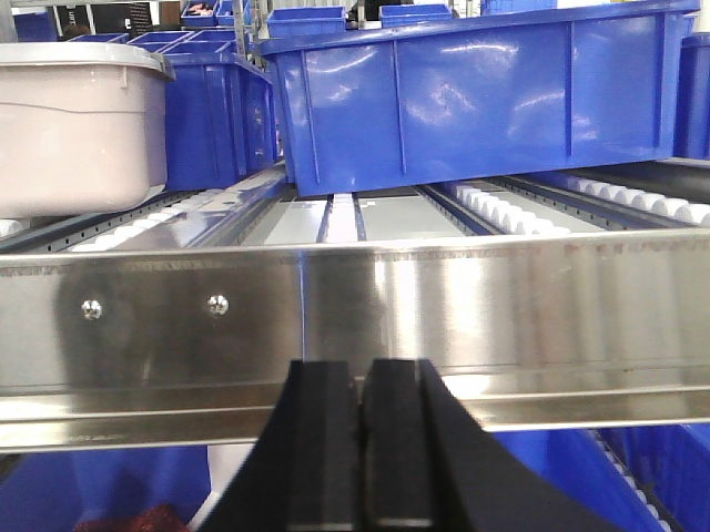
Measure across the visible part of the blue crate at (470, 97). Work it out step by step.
Real span ~ 42.8 cm
Endpoints: (280, 118), (679, 76)
Apparent span = sqrt((679 - 280)**2 + (118 - 76)**2) = 401 px
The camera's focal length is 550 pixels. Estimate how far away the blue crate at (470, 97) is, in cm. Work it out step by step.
Distance = focal length * real span / apparent span = 550 * 42.8 / 401 = 58.7 cm
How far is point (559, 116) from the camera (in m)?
0.602
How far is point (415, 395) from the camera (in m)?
0.097
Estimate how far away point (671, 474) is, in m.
0.764
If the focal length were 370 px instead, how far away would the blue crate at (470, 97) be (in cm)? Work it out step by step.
Distance = focal length * real span / apparent span = 370 * 42.8 / 401 = 39.5 cm
